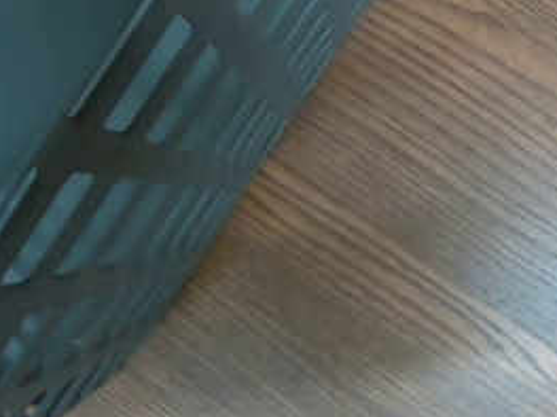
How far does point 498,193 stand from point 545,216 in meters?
0.026

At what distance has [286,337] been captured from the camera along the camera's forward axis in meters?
0.348

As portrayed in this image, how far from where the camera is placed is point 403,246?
1.108 ft

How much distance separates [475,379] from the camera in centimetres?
32.8

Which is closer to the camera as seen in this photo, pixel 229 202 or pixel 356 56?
pixel 229 202

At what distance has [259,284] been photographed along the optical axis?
0.352 m

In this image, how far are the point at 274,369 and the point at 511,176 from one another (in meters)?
0.152

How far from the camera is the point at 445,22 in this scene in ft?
1.109

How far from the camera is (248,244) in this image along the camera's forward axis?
0.353 m

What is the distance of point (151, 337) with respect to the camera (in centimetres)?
36.1

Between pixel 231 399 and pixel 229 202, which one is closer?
pixel 229 202

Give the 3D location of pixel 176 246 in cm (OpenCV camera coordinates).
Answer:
(-3.6, 1.4, 27.0)

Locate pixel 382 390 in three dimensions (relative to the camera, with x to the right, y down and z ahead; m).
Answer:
(0.052, 0.091, 0.337)

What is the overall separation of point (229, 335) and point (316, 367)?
0.046 meters

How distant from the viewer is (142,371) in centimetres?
36.2

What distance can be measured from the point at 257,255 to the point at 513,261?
128mm
